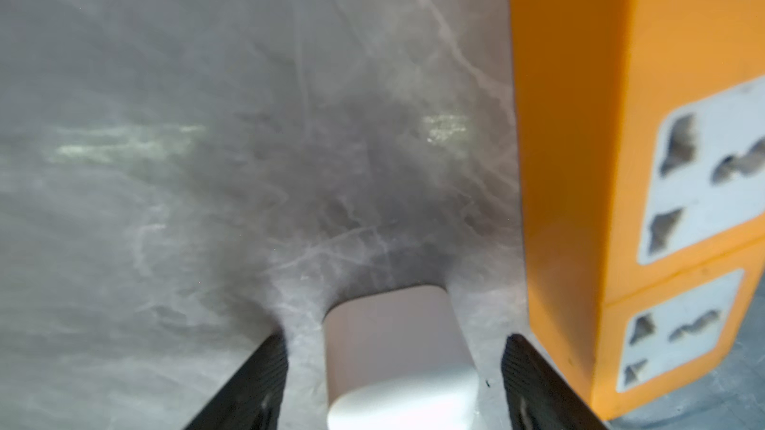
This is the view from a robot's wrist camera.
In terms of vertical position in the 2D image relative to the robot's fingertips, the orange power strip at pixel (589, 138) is further up.
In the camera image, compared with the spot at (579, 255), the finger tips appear lower.
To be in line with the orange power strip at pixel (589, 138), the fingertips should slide 35mm to the right.
